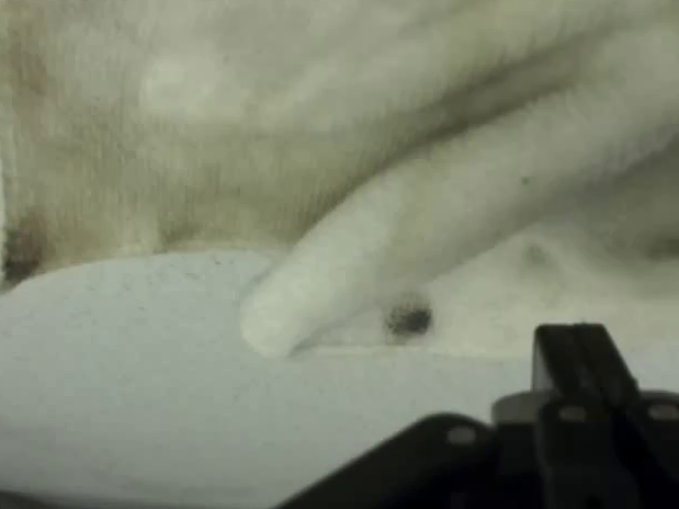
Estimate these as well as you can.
Question: How far is pixel x=228, y=334 to the towel @ x=207, y=87?
Answer: Best guess: 0.131 meters.

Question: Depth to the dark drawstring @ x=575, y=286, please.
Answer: I'd need a view that shows the dark drawstring, and this one doesn't.

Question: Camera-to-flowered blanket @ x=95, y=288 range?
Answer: I can't find the flowered blanket in this picture.

